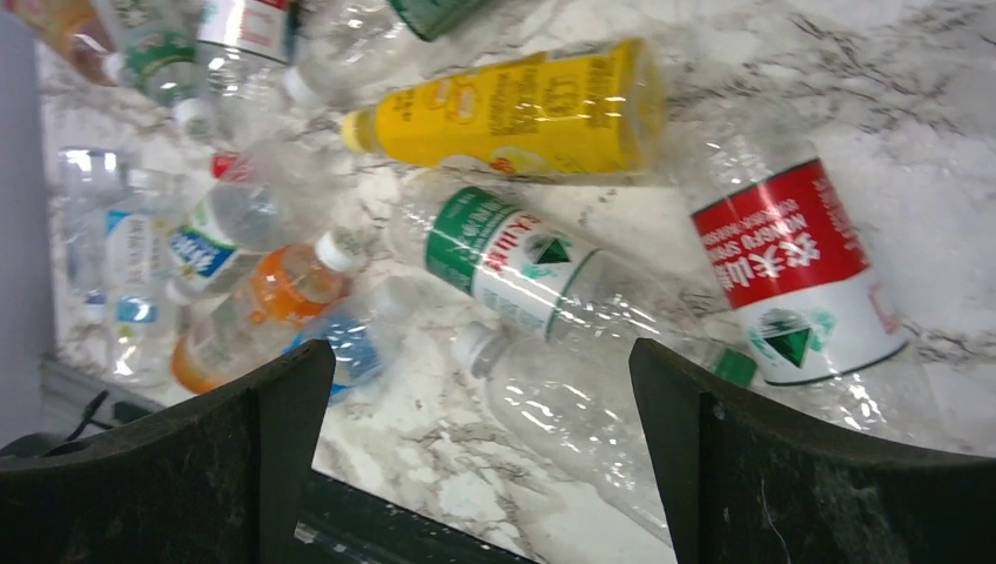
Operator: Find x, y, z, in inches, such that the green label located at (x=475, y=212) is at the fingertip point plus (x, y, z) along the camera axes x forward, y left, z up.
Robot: [5.8, 0.3, 2.4]
